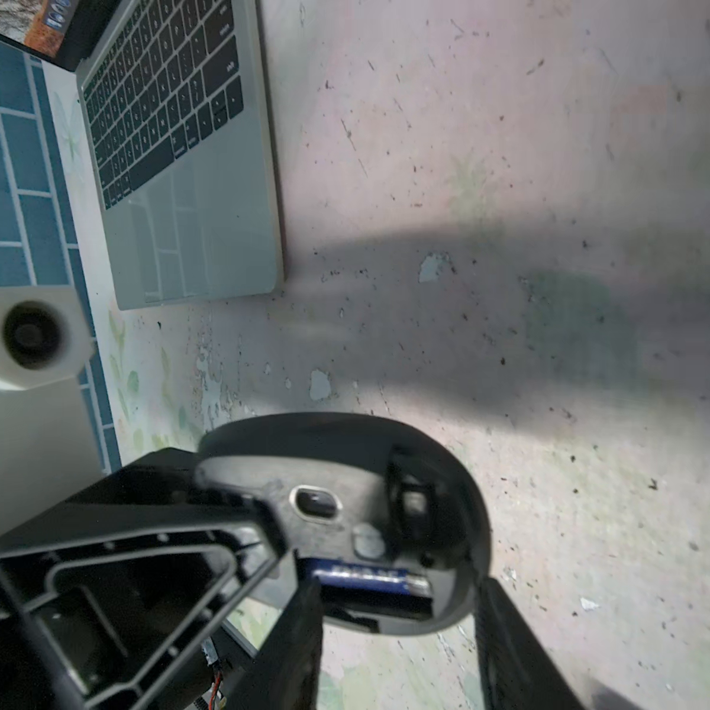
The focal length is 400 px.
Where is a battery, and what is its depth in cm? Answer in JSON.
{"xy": [345, 575], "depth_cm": 10.4}
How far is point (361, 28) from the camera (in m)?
0.17
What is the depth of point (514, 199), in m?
0.14
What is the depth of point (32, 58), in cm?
51.4
